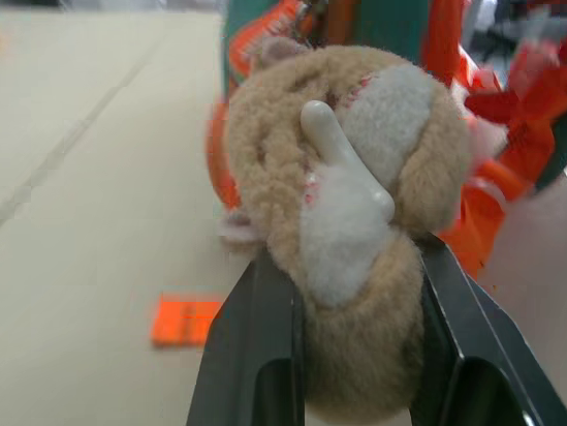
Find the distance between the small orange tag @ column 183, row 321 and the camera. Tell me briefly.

That's 20.9 cm.

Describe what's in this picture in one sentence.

A tan and white plush toy is held between dark gripper fingers, with blurry orange and green items behind it and a pale surface to the left.

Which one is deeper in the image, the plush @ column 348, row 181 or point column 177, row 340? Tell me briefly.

Looks like point column 177, row 340.

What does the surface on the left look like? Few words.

Pale, off-white, with a thin seam line

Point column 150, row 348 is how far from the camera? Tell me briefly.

Somewhere near 19.9 cm.

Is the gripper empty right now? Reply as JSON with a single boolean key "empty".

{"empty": false}

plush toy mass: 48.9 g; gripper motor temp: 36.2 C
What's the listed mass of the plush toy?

The plush toy's listed mass is 48.9 g.

